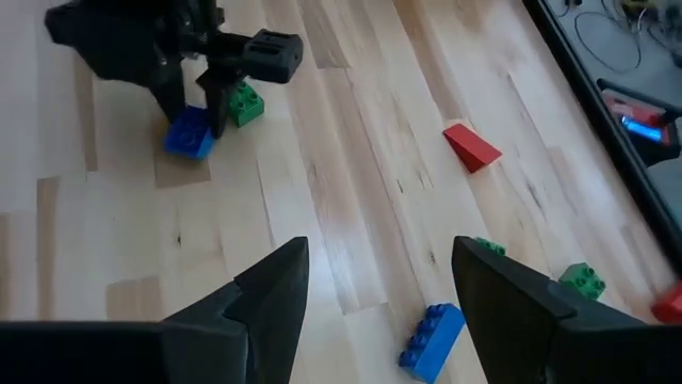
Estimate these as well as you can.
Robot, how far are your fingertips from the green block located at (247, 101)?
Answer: 27.2 centimeters
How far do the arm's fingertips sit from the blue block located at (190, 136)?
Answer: 25.6 centimeters
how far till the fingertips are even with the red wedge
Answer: 28.5 centimeters
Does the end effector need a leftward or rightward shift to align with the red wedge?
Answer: right
